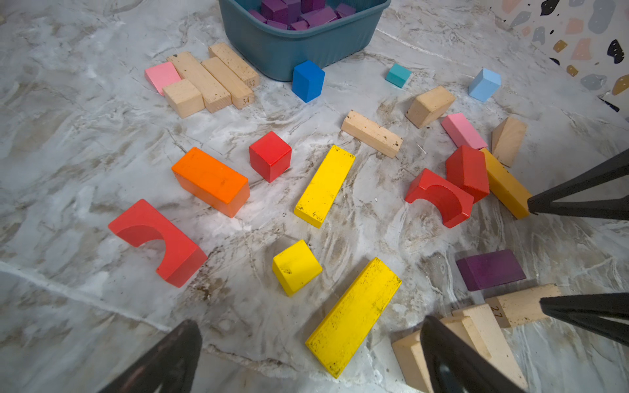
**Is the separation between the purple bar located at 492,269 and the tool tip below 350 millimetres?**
Yes

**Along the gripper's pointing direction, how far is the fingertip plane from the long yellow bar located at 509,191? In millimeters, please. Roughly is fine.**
174

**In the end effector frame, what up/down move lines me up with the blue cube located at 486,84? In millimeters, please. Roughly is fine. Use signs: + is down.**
-88

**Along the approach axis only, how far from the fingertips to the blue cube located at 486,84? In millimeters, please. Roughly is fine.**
324

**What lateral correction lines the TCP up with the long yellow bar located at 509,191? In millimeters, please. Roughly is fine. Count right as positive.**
234

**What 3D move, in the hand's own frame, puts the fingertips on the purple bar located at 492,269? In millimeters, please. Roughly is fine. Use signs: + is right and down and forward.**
[171, 58, 97]

